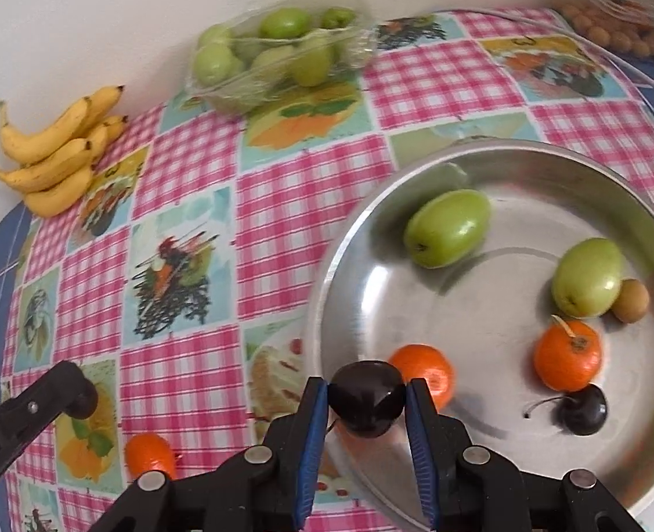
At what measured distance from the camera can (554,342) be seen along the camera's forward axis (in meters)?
0.145

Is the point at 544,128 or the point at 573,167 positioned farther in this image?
the point at 544,128

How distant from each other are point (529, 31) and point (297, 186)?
1.026ft

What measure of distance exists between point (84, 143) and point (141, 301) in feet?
0.744

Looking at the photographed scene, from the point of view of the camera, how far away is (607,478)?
0.395 ft

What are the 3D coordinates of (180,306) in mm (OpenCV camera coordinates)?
(-112, 29, 256)

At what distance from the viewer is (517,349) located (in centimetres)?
17.5

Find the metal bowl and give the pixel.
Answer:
(646, 500)

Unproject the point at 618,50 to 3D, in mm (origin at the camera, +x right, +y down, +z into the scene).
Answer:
(306, -250, 238)

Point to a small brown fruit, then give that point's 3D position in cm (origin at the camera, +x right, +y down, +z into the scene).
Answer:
(630, 301), at (16.7, 1.6, 14.4)

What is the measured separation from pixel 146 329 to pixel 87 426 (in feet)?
0.373

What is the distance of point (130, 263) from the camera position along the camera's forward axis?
0.964 ft

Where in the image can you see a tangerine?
(151, 455)

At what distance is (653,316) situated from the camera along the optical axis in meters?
0.147

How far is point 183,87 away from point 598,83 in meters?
0.473

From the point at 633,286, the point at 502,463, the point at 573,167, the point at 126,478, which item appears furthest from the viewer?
the point at 126,478

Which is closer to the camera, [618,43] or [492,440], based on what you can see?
[492,440]

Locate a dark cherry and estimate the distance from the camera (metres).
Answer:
[582,409], 0.133 metres

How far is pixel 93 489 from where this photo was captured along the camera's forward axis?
0.707 ft

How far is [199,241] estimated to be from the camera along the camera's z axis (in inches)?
10.84

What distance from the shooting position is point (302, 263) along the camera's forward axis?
0.238m
